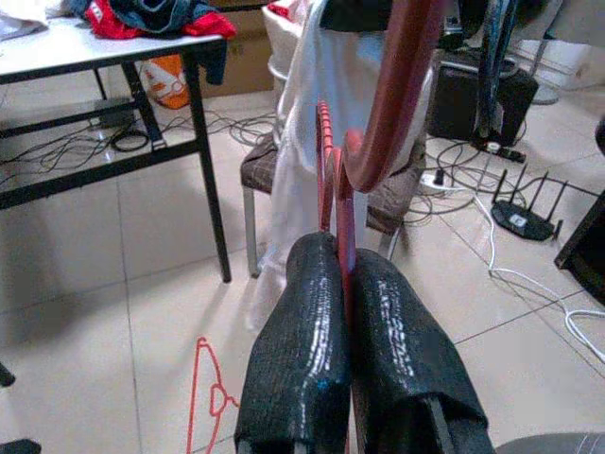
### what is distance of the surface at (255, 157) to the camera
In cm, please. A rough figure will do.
It's roughly 94 cm from the lens.

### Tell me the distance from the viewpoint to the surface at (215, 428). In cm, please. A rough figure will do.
Close to 86 cm.

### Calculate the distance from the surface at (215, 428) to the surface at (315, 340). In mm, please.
938 mm

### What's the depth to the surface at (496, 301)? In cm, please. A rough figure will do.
Around 116 cm.

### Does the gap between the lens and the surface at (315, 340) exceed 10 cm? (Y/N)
N

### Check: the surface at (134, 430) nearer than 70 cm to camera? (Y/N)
N

